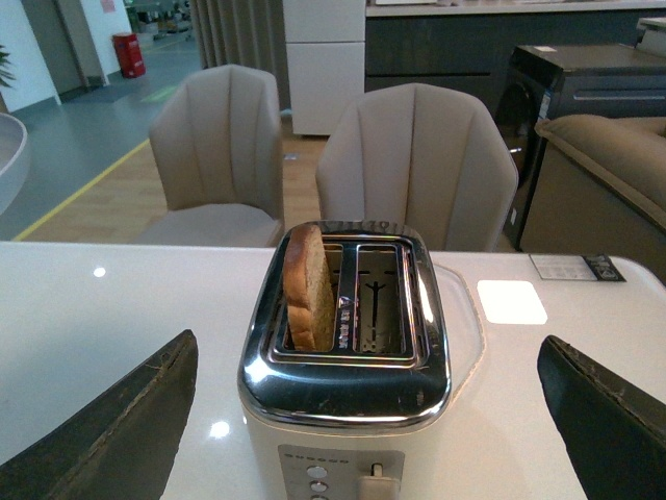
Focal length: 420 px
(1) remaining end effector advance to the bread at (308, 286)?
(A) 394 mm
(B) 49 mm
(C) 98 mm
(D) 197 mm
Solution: D
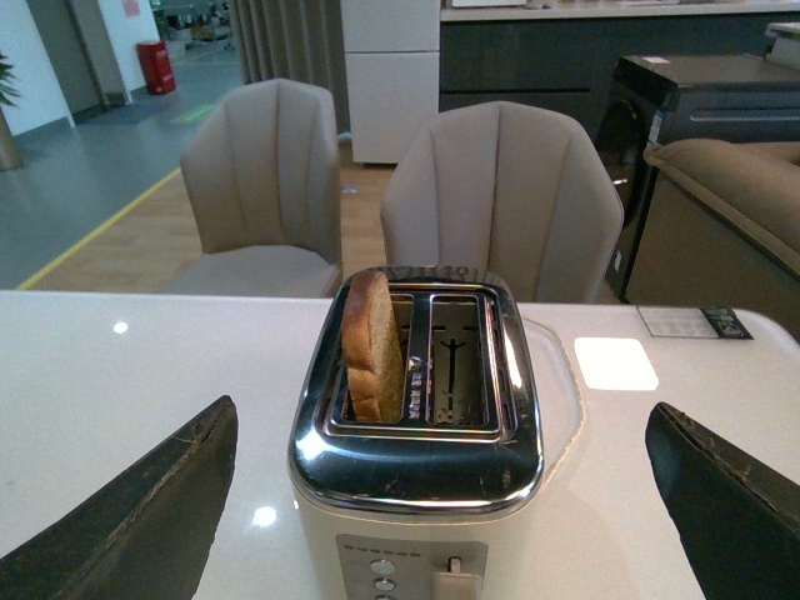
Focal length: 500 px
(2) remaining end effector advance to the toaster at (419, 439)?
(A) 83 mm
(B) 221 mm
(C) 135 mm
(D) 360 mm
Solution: C
